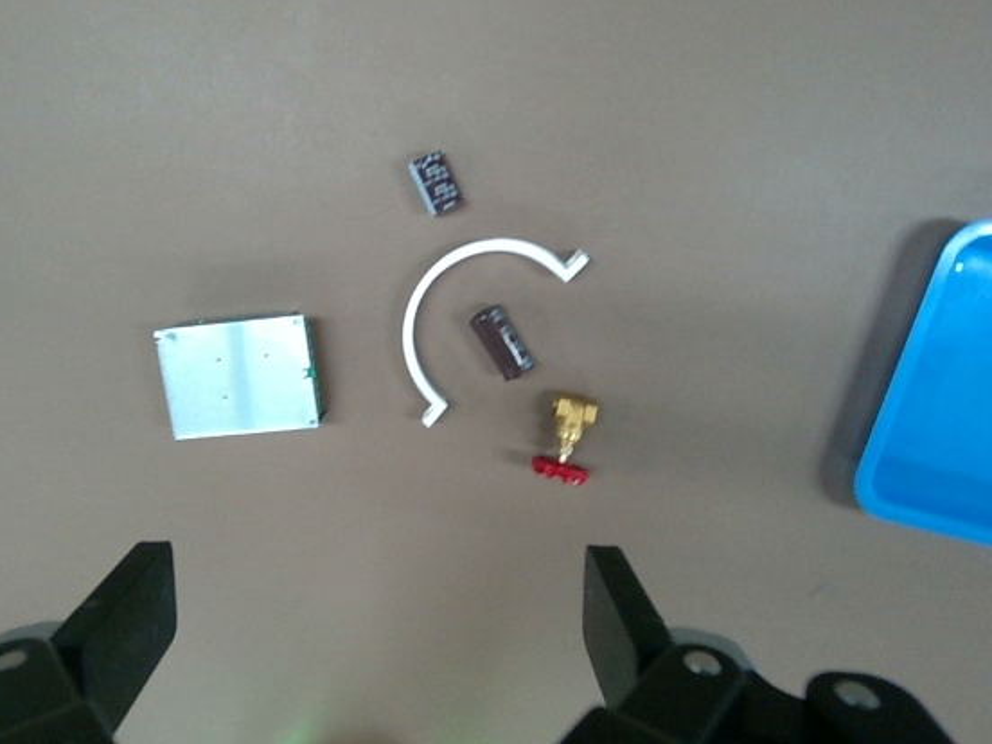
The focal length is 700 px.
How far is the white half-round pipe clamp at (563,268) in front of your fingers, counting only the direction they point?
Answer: about 422 mm
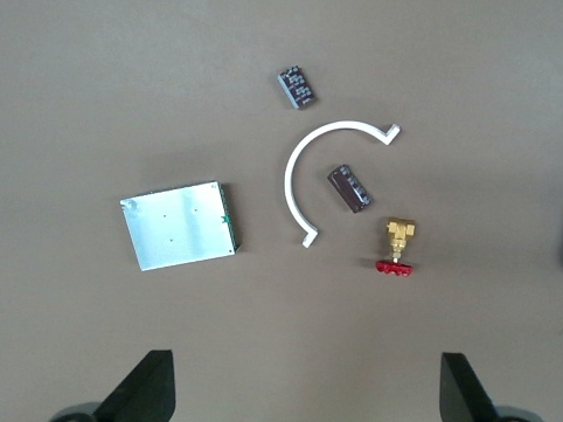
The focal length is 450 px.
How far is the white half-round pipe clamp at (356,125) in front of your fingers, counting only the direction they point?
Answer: about 430 mm
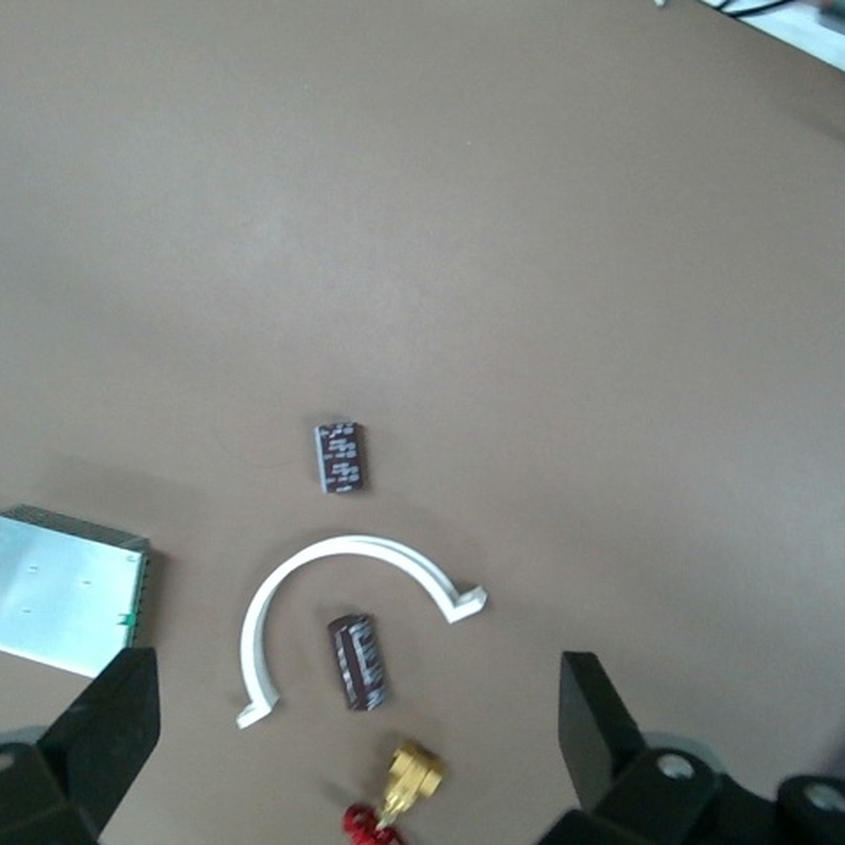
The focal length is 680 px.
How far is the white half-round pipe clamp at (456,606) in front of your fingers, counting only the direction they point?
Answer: about 295 mm
